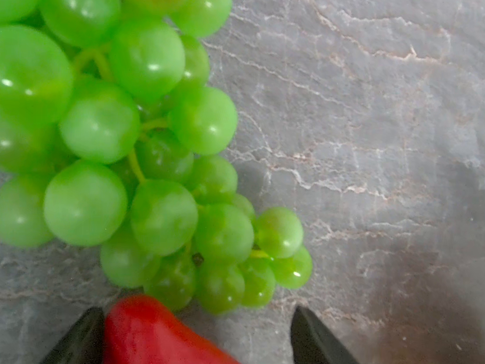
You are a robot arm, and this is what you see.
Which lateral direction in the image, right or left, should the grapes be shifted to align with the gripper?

right

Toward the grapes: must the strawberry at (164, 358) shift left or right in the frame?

left

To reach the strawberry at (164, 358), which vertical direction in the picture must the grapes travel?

down

